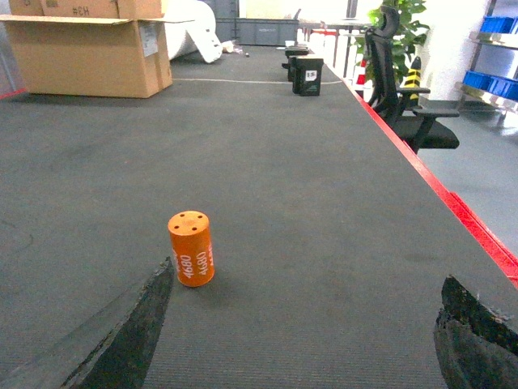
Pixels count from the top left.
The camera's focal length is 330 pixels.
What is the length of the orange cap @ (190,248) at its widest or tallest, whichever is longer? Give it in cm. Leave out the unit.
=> 9.2
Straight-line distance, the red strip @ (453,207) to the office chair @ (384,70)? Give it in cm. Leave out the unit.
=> 152.7
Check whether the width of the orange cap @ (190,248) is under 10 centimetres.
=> Yes
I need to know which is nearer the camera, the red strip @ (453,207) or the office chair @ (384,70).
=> red strip
